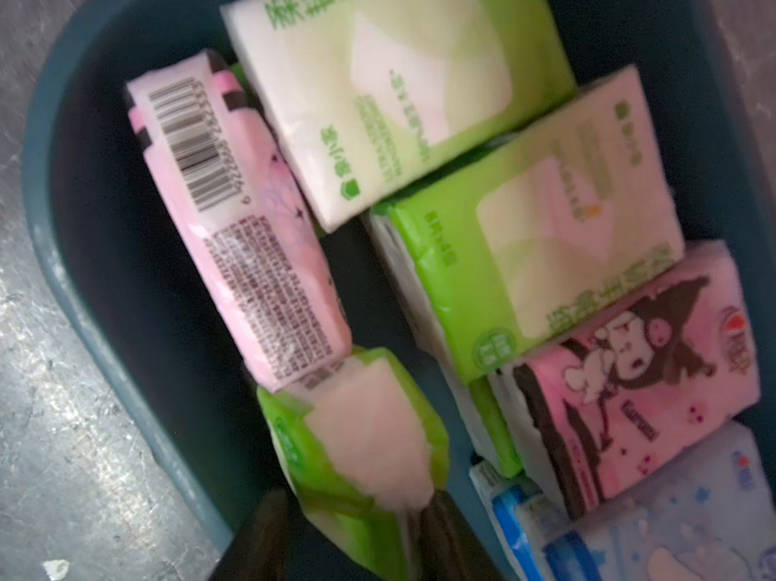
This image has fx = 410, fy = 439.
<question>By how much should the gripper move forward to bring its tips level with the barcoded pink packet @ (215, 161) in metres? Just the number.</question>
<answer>0.033</answer>
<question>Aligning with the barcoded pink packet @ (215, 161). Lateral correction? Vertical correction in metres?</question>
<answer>left: 0.031, then up: 0.069</answer>
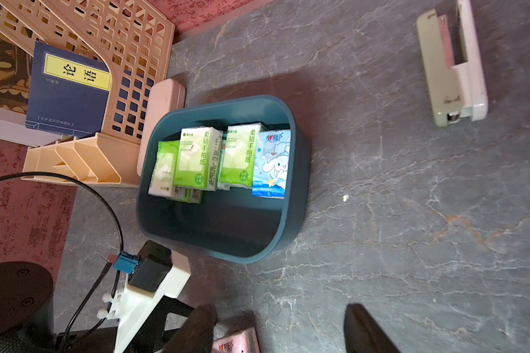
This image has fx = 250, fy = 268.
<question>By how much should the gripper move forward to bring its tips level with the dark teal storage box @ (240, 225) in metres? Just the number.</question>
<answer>0.205</answer>
